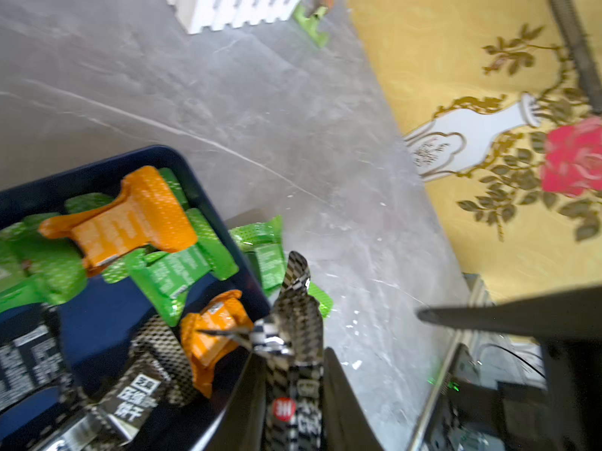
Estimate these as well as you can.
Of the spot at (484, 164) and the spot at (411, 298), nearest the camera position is the spot at (411, 298).
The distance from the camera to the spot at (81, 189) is 182 mm.
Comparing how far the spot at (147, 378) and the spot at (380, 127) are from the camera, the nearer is the spot at (147, 378).
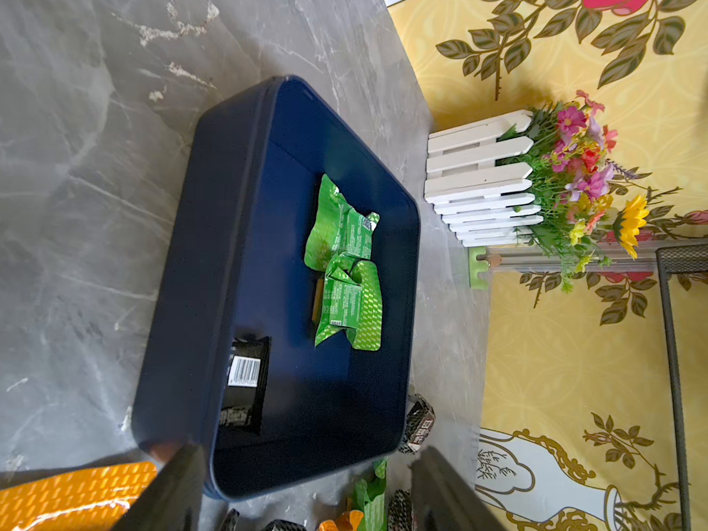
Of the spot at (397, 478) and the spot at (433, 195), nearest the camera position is the spot at (397, 478).
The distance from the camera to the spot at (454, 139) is 482 mm.
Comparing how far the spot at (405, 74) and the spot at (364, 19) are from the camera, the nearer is the spot at (364, 19).
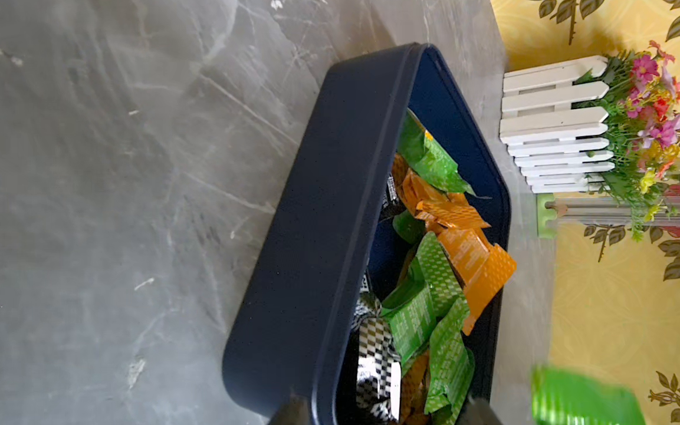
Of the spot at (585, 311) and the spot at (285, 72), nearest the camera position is the spot at (285, 72).
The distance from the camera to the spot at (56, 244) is 132 mm.
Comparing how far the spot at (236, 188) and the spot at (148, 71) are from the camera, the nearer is the spot at (148, 71).
